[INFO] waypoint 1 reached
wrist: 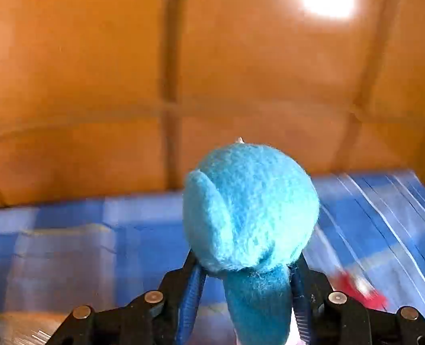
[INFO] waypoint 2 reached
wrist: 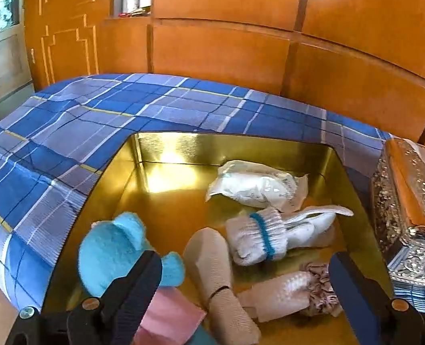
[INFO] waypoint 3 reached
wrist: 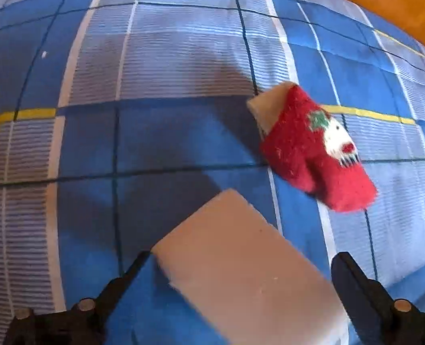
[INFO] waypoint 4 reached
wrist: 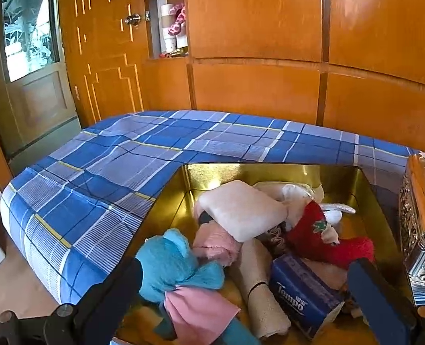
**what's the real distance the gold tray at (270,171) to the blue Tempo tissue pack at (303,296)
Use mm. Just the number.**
214

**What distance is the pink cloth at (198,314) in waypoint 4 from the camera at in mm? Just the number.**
180

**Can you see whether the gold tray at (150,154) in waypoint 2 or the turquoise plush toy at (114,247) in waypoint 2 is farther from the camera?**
gold tray

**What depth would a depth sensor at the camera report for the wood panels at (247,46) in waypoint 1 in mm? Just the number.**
334

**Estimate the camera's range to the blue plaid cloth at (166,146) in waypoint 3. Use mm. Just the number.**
147

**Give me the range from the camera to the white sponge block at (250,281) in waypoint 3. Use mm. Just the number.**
104

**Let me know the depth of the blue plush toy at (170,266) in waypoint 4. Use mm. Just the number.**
198

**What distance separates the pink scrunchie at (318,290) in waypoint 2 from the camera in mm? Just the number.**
168

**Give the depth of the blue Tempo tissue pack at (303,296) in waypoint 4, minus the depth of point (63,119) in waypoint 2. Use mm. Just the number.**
-287

